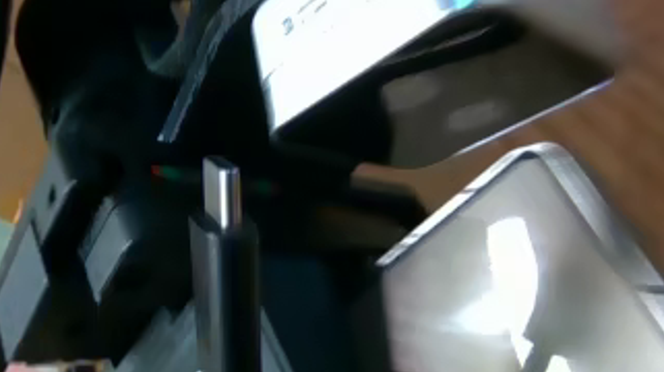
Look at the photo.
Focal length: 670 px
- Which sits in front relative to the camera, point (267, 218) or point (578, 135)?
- Measured from the camera, the closer of point (267, 218) and point (578, 135) is point (267, 218).
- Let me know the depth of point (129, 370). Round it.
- The depth at point (129, 370) is 14 centimeters.
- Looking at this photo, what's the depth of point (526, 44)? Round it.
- The photo places point (526, 44) at a depth of 10 centimeters.
